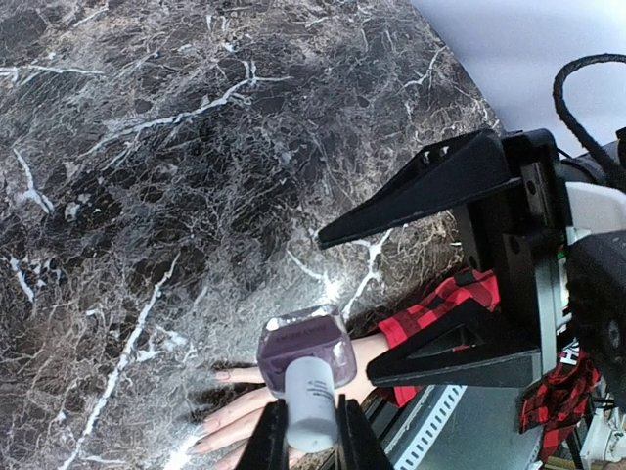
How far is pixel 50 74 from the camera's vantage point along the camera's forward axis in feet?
0.732

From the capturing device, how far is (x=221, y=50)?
12.01 inches

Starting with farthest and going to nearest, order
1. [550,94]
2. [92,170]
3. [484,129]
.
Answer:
[550,94] → [92,170] → [484,129]

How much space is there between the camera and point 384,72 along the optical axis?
0.405m

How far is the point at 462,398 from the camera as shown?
0.379 metres

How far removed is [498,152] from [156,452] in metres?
0.310

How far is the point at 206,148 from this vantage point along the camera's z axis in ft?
0.935

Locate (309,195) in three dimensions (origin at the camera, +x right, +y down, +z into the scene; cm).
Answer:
(0.4, -4.0, 32.5)

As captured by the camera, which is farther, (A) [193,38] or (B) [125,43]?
(A) [193,38]

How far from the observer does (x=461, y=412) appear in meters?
0.376

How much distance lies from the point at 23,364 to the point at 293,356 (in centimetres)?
24.0

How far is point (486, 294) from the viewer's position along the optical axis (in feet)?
1.183

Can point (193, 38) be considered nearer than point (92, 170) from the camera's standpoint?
No

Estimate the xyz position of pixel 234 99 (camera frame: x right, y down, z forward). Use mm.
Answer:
(-69, -133, 303)

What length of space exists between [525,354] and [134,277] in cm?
26.4

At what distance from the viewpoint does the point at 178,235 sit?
0.866 ft

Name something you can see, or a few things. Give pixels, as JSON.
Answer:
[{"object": "square glass bottle", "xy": [305, 348]}]

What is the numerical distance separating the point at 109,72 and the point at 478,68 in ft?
2.050
